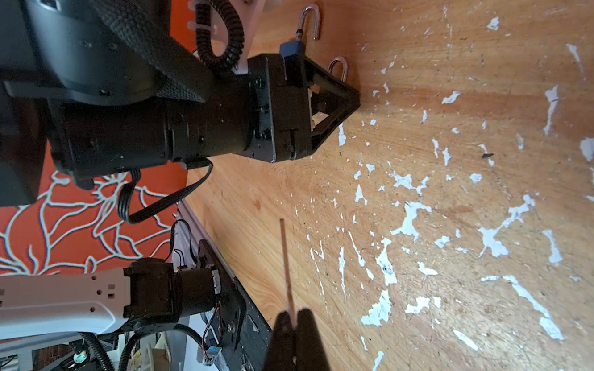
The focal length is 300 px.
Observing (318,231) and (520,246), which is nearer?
(520,246)

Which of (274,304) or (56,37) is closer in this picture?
(56,37)

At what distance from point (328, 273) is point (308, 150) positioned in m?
0.130

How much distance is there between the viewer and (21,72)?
0.390 feet

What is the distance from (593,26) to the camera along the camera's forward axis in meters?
0.135

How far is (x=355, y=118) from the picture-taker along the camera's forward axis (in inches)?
10.28

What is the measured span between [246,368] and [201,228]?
10.45 inches

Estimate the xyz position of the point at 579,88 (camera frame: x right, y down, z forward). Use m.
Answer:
(0.136, -0.044, 0.140)

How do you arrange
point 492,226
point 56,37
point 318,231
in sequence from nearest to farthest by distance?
point 56,37 < point 492,226 < point 318,231

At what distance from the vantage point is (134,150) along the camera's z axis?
0.541 ft

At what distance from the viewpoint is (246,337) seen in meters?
0.429

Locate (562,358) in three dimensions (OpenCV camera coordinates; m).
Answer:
(0.127, 0.076, 0.152)

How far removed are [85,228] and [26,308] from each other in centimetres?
39.5

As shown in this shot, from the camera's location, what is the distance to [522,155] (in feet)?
0.527

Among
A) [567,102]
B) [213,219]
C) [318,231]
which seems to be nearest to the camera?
[567,102]

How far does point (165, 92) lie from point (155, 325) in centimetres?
36.4

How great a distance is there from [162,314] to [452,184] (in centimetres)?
40.0

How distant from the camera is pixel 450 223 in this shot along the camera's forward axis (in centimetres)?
19.4

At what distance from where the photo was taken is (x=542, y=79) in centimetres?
15.2

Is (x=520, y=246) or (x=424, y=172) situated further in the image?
(x=424, y=172)

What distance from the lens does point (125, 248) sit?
28.65 inches

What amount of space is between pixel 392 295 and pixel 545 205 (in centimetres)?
11.6

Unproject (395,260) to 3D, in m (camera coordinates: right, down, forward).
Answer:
(0.073, 0.051, 0.230)
